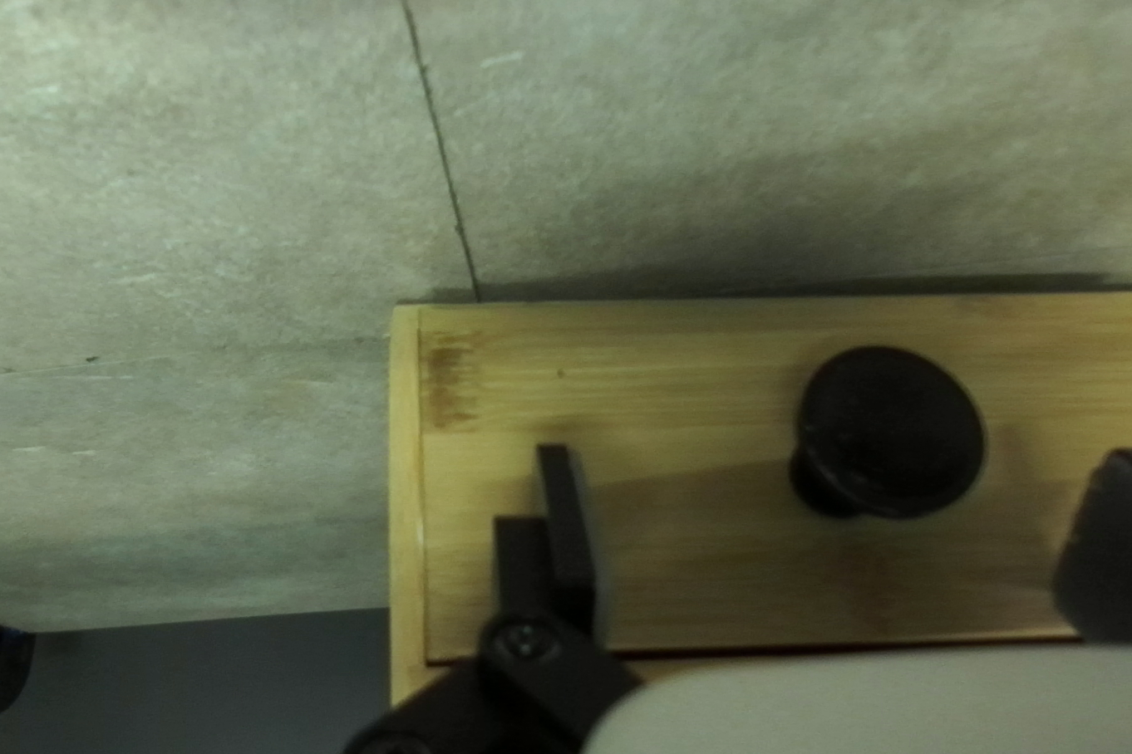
open gripper how much for the round black knob in cm? Return JSON.
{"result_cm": 3.4}
What's the distance from my viewpoint to the round black knob in cm? Return JSON.
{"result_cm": 15.9}
